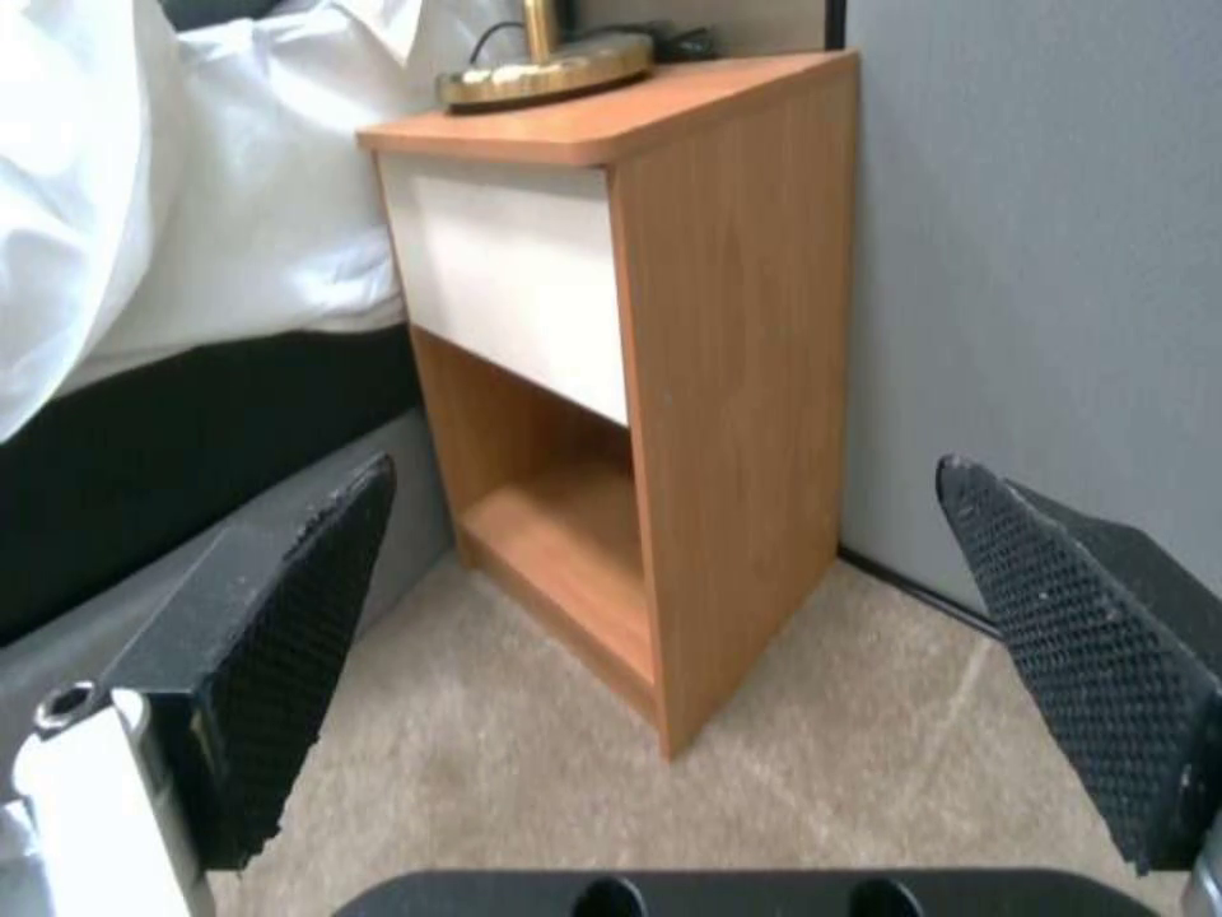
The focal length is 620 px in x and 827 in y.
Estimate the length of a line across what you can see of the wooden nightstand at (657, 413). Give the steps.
Real size: about 52.1 cm
Edges: (439, 456), (843, 377)
Size in the image = sqrt((843 - 439)^2 + (456 - 377)^2) = 412 px
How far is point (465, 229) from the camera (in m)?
0.599
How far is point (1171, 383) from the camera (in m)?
0.506
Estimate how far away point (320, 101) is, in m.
0.661
